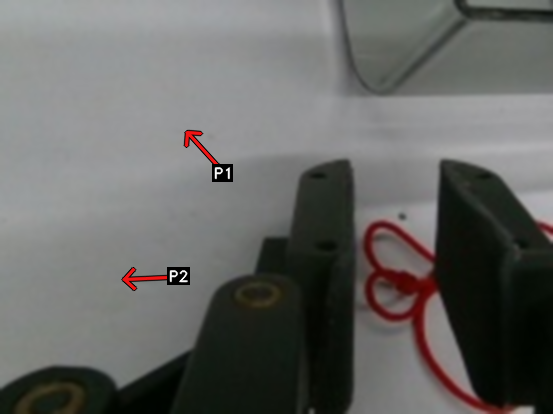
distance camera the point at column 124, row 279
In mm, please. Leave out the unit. 107
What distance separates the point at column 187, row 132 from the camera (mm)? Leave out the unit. 115
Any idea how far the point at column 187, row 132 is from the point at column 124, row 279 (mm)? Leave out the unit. 30
